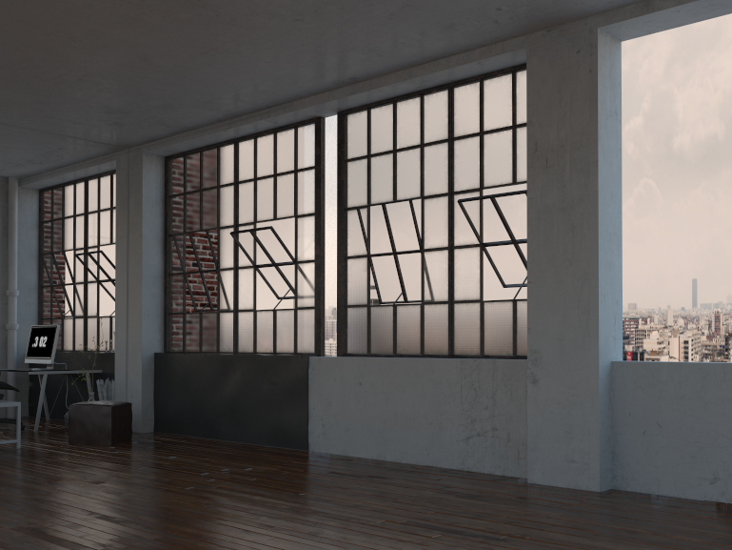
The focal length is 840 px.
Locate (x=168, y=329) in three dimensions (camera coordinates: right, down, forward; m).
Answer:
(-2.27, 0.63, 9.67)

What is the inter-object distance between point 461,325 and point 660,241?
29049 mm

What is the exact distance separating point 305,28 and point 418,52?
3.25 feet

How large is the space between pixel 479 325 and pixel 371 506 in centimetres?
214

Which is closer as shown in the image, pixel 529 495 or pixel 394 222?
pixel 529 495

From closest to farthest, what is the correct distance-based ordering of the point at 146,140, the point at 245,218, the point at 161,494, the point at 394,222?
the point at 161,494
the point at 394,222
the point at 245,218
the point at 146,140

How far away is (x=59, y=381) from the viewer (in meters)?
11.0

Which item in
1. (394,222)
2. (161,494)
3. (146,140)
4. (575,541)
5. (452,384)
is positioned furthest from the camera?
(146,140)

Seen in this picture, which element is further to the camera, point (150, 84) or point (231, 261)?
point (231, 261)

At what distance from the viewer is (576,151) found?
5966mm

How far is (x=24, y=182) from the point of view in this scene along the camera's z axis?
38.0 ft

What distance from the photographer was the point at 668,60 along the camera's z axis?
34119 mm

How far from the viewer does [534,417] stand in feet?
19.8

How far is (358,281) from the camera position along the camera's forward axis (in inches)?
304

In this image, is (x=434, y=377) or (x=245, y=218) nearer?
(x=434, y=377)

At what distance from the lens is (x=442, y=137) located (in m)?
7.18

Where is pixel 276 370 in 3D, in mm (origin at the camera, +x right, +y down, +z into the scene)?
(-873, 930, 8182)

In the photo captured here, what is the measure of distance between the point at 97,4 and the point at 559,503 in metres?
4.44

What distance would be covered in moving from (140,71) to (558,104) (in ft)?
11.2

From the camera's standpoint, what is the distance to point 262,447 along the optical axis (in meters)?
8.09

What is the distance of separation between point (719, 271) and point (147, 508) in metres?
30.0

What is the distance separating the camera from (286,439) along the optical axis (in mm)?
7999

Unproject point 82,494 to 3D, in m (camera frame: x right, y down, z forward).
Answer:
(-1.90, 1.46, 5.54)
